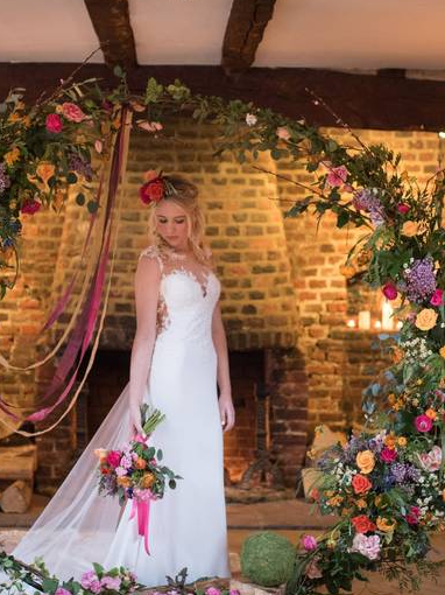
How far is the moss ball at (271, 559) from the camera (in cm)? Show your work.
Opposite edges: (239, 559), (296, 559)
Real span ≈ 23.2 cm
Apparent span = 296 - 239 = 57 px
Focal length ≈ 1030 px
Distance from the camera = focal length · real span / apparent span = 1030 · 23.2 / 57 = 419.2 cm
